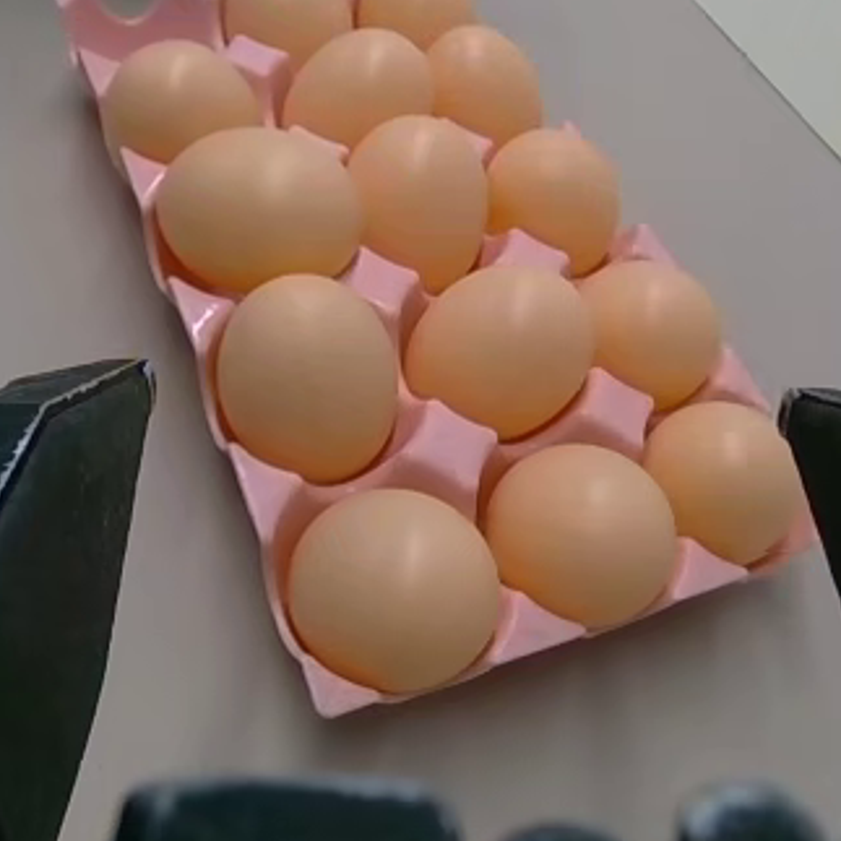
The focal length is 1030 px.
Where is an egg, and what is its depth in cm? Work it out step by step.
Pixel: (394, 592)
Edge pixels: (287, 591), (498, 591)
Span in pixels = 498 − 287 = 211 px
True span ≈ 4.1 cm
Distance from the camera = focal length × true span ÷ span in pixels = 1030 × 4.1 ÷ 211 = 20.0 cm
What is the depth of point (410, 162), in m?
0.263
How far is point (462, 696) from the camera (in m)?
0.222
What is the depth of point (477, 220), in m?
0.270
